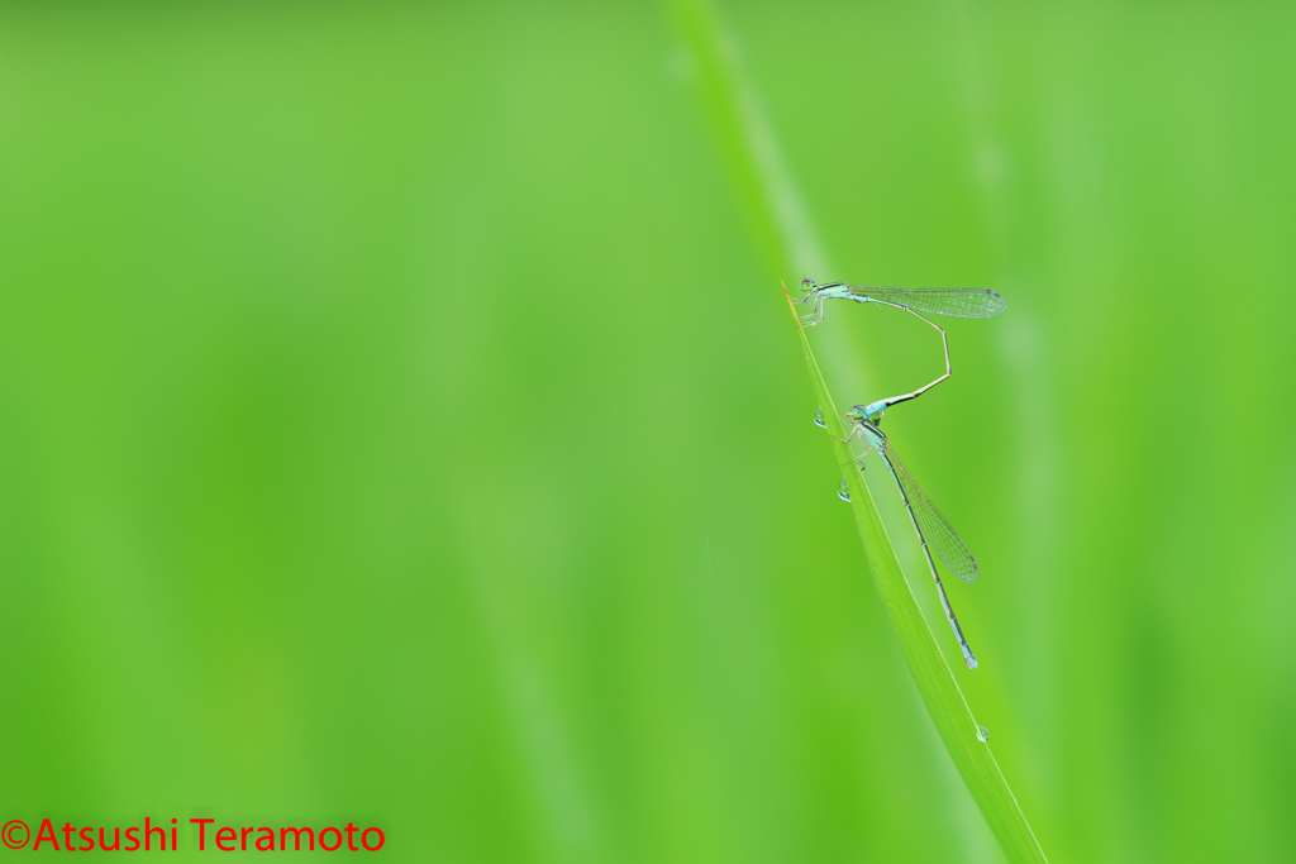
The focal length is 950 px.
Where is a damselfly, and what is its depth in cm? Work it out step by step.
Location: (919, 518)
Opposite edges: (859, 406), (973, 667)
Span in the image = sqrt((973 - 859)**2 + (667 - 406)**2) = 285 px
Actual span ~ 2.9 cm
Distance from the camera = focal length * actual span / span in the image = 950 * 2.9 / 285 = 9.7 cm
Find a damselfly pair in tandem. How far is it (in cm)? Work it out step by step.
Location: (878, 442)
Opposite edges: (891, 290), (968, 667)
Span in the image = sqrt((968 - 891)**2 + (667 - 290)**2) = 385 px
Actual span ~ 4.1 cm
Distance from the camera = focal length * actual span / span in the image = 950 * 4.1 / 385 = 10.1 cm
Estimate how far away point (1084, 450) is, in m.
0.11
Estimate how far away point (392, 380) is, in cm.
10.6
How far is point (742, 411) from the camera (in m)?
0.11
